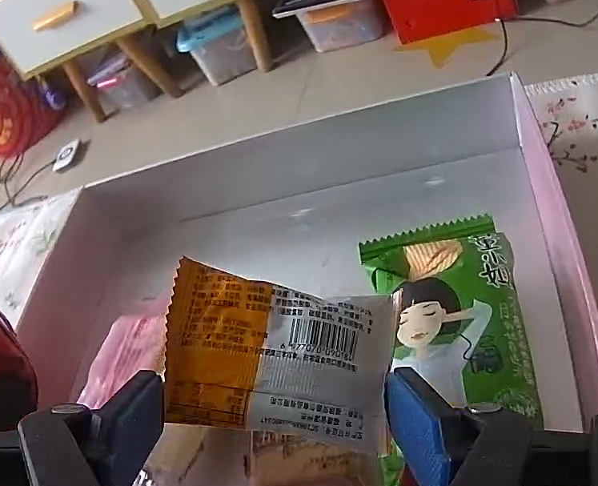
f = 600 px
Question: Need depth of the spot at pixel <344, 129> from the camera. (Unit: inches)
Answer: 11.6 inches

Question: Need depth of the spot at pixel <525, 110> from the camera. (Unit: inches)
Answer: 9.7 inches

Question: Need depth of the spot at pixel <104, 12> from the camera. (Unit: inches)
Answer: 42.8 inches

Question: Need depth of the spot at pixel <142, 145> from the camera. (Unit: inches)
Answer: 47.0 inches

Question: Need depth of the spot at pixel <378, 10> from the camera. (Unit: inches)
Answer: 41.1 inches

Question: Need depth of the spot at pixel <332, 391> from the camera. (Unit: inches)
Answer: 5.8 inches

